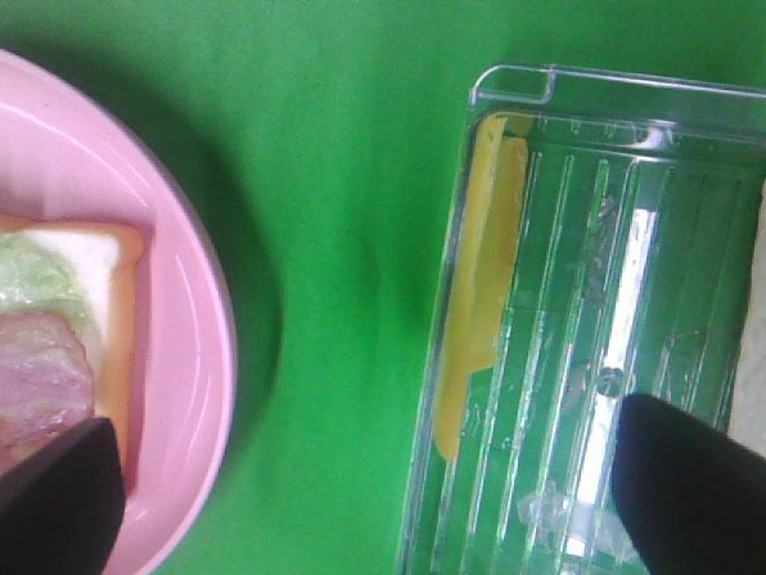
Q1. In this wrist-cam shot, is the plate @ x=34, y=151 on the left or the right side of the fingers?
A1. left

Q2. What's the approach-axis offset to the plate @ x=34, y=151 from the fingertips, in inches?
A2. approx. 5.3 in

